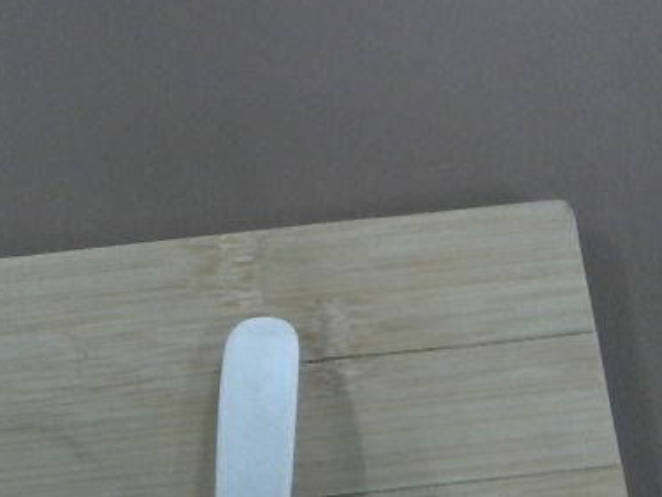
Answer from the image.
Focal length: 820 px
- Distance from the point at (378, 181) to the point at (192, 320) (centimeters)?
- Approx. 6 cm
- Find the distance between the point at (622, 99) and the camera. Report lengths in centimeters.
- Approx. 22 cm
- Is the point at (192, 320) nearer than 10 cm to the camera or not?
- Nope
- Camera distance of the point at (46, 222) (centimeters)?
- Approx. 22 cm
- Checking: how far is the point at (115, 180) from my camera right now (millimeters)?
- Approx. 219 mm
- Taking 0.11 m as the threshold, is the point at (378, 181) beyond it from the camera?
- Yep
